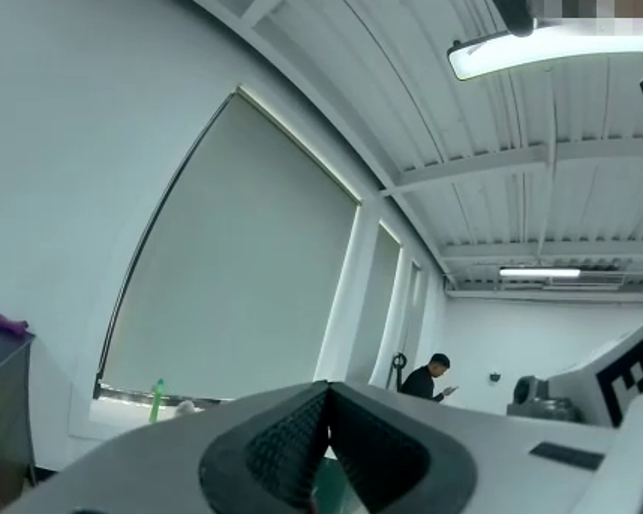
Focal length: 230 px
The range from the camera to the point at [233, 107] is 142 centimeters.
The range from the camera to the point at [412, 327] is 340 centimeters.
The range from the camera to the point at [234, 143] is 144 centimeters.
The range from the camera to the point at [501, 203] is 222 centimeters.
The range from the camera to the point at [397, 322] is 286 centimeters.
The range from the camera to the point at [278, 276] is 167 centimeters.
